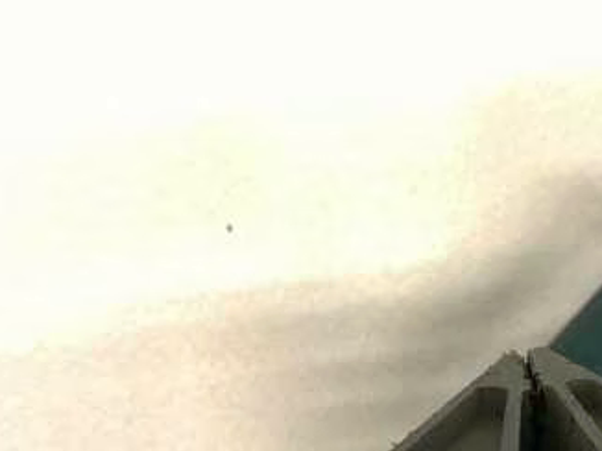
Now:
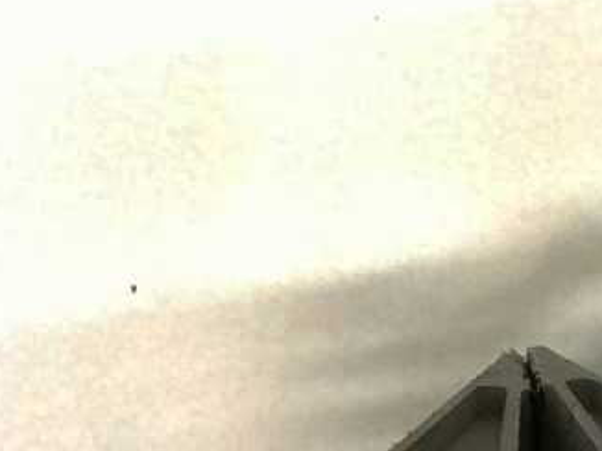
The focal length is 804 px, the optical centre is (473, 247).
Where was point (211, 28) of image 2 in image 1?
[300, 29]
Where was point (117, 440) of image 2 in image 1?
[210, 350]
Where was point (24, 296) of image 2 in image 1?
[143, 231]
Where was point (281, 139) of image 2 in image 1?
[351, 116]
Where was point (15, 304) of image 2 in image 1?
[136, 237]
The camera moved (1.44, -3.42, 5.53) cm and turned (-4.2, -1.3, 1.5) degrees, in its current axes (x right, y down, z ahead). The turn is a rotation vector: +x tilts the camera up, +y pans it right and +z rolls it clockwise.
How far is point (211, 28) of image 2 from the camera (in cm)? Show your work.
In image 1: (300, 29)
Lens distortion: small
Without the rotation = (300, 29) rotated by (4.2, 1.3, -1.5) degrees = (309, -30)
Disparity in x = 309 - 211 = 98 px
Pixels from centre = 309 - 473 = -164 px
Depth = (focal length * move right - pixels from centre * move ahead) / disparity = (804 * 1.44 - (-164) * 5.53) / 98 = (1157.76 - (-906.92)) / 98 = 2064.68 / 98 = 21.1 cm
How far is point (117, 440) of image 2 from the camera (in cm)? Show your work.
In image 1: (210, 350)
Lens distortion: small
Without the rotation = (210, 350) rotated by (4.2, 1.3, -1.5) degrees = (234, 297)
Disparity in y = 297 - 440 = -143 px
Pixels from centre = 297 - 247 = 50 px
Depth = (focal length * move down - pixels from centre * move ahead) / disparity = (804 * (-3.42) - 50 * 5.53) / (-143) = (-2749.68 - 276.5) / (-143) = -3026.18 / (-143) = 21.2 cm
